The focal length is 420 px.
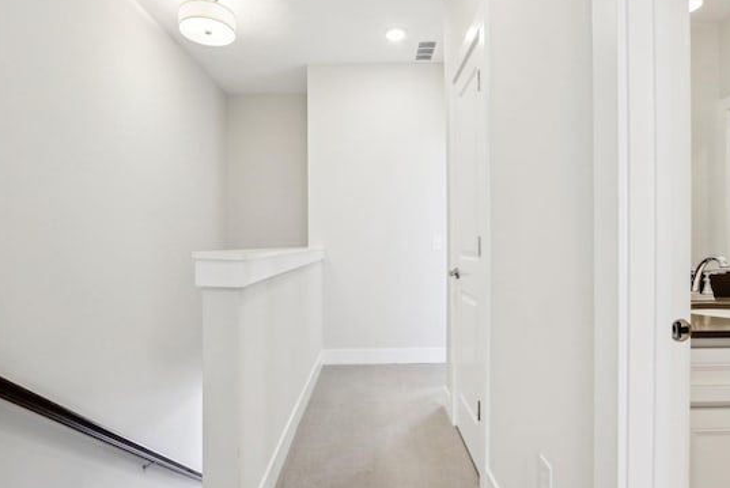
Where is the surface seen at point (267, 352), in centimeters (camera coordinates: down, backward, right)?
(44, -168, -39)

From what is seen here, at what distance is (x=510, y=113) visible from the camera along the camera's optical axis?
1.41m

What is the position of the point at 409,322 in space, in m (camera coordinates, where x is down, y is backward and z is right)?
(0.71, -3.73, 0.41)

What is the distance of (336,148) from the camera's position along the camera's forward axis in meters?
3.75

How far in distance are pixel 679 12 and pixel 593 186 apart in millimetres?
341

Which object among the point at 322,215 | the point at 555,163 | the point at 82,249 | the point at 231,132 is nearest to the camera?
the point at 555,163

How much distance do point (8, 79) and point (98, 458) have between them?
196 cm

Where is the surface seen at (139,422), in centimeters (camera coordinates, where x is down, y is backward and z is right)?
(117, -275, -147)

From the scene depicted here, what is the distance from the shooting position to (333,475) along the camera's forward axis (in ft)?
6.09

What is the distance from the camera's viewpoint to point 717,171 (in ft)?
4.87

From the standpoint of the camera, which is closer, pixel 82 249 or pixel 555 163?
pixel 555 163

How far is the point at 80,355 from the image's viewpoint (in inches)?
89.4

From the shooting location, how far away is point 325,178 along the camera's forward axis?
3749 millimetres

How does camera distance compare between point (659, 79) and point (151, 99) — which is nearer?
point (659, 79)

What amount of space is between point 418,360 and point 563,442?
107 inches

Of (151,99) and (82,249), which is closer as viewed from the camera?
(82,249)

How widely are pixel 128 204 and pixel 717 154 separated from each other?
122 inches

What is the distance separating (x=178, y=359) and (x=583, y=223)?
3.33 m

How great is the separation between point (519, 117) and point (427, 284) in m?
2.53

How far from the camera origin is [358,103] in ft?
12.3

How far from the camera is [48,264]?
2065 mm

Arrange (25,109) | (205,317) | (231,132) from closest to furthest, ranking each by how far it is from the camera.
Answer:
(205,317) < (25,109) < (231,132)

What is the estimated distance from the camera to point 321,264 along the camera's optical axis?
12.0 ft
